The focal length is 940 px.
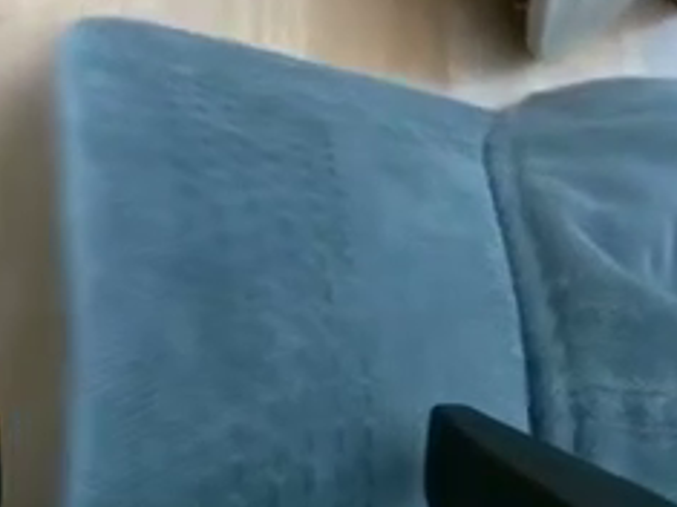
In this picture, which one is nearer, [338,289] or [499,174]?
[338,289]

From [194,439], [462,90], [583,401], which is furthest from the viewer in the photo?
[462,90]

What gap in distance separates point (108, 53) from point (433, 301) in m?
0.052

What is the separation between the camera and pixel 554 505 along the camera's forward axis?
0.085m

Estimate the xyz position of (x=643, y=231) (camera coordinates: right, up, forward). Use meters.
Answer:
(0.044, 0.003, 0.154)

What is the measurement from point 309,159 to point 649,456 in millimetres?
62

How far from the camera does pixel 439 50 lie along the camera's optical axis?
0.245m

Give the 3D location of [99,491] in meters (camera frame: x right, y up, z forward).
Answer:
(-0.024, -0.024, 0.093)

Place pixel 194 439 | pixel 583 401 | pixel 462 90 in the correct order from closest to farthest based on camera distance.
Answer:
pixel 194 439 → pixel 583 401 → pixel 462 90

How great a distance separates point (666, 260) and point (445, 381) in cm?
4.8

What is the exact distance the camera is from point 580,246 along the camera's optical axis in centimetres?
14.4

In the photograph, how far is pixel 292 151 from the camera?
0.123 m

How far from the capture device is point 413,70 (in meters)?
0.233

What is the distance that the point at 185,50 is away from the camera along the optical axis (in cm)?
12.3

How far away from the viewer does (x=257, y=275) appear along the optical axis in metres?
0.112

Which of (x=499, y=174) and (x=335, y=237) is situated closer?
(x=335, y=237)

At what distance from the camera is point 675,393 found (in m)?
0.142

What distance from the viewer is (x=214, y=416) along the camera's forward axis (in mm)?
103

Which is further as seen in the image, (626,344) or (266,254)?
(626,344)

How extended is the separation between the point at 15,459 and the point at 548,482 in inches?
2.87

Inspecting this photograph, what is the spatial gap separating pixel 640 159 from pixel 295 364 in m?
0.079

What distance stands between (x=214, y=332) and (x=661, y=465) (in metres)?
0.069

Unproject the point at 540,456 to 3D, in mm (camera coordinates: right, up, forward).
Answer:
(18, -19, 95)
